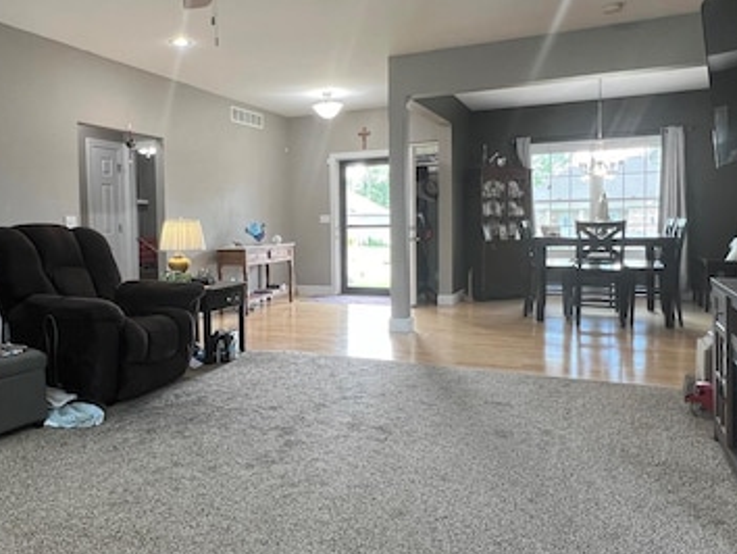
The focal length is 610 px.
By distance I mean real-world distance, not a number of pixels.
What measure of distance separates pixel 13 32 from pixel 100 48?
2.46 feet

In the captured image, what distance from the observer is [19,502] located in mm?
2228

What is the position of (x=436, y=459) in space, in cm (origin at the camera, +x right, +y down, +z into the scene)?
(28, 80, 279)

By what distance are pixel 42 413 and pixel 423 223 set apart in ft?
18.3

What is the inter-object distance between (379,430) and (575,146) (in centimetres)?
616

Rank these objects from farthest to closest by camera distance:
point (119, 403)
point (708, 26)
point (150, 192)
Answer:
point (150, 192) > point (119, 403) > point (708, 26)

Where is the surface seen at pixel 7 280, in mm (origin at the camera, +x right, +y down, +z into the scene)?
(-2135, 17, 3373)

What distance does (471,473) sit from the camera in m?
2.64

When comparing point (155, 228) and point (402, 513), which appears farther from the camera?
point (155, 228)

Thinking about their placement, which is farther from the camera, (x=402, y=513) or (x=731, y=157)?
(x=731, y=157)

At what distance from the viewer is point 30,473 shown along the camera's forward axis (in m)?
2.49

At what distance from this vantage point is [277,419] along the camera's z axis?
3.28 metres

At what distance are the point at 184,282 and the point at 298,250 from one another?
171 inches

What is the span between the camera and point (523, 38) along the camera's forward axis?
5.15 meters

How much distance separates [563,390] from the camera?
388 cm

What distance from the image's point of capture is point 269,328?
610cm

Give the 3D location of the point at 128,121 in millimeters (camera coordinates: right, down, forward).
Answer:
(-2290, -1473, 5483)

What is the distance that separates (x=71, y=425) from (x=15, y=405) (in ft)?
1.02

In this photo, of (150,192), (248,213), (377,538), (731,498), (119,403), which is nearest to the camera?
(377,538)

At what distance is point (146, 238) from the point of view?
19.4 ft

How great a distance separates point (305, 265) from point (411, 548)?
6797mm

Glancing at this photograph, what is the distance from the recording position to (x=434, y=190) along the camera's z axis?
785 centimetres

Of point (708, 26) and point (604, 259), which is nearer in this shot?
point (708, 26)
